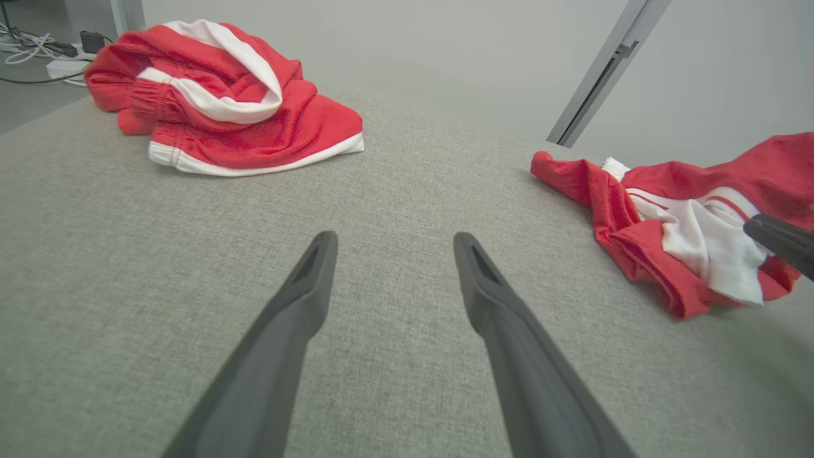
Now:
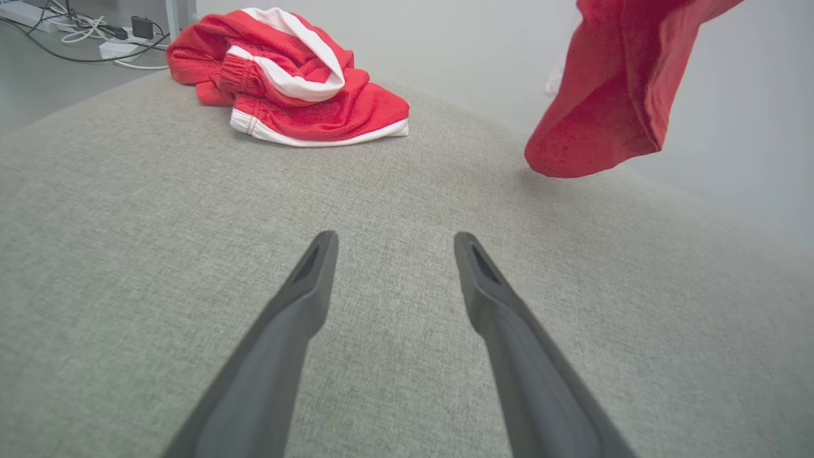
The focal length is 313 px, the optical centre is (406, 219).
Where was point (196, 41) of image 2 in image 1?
[115, 63]
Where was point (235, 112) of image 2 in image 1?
[153, 144]
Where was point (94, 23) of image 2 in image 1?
[40, 41]
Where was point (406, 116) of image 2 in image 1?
[359, 129]
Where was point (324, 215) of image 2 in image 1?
[259, 260]
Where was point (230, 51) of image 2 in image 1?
[143, 74]
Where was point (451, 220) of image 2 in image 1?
[410, 249]
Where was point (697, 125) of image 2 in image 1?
[667, 111]
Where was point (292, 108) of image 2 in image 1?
[223, 133]
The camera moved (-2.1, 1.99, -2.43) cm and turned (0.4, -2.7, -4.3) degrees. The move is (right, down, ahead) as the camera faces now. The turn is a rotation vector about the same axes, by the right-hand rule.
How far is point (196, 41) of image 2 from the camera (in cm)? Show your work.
In image 1: (115, 63)
Lens distortion: too large to triangulate
Depth ≈ 26.0 cm
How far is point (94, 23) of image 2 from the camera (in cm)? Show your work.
In image 1: (40, 41)
Lens distortion: too large to triangulate
Depth ≈ 107.7 cm
